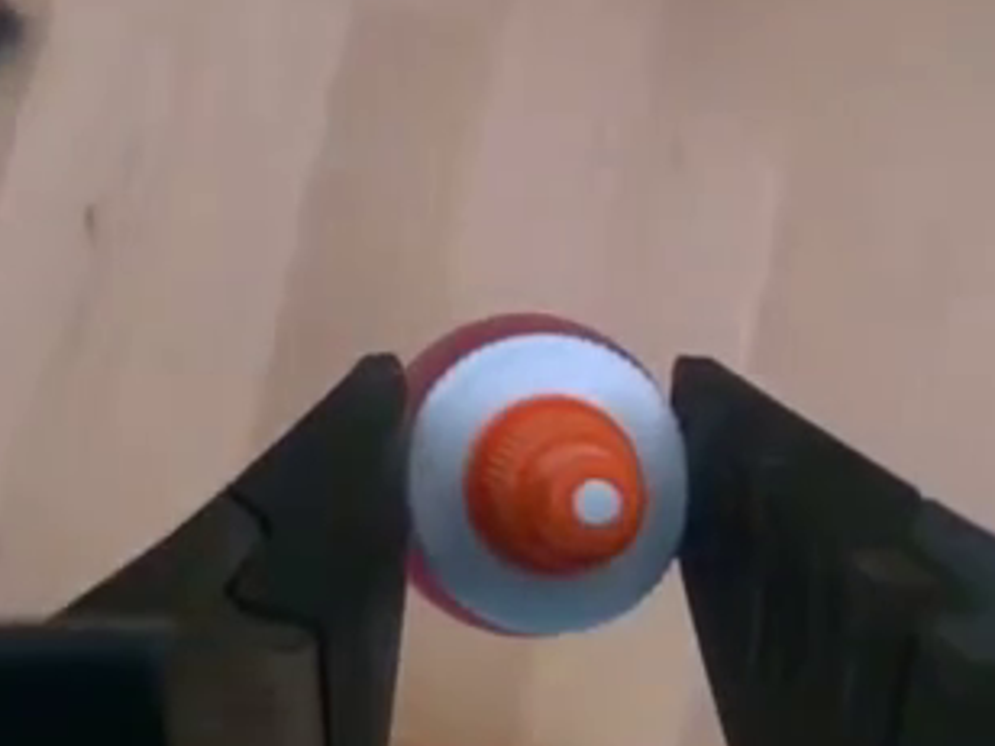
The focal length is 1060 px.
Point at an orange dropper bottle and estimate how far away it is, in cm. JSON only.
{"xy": [541, 479], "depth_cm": 8.3}
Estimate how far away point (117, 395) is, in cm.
30.3
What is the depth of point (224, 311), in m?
0.307
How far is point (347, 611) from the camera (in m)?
0.067
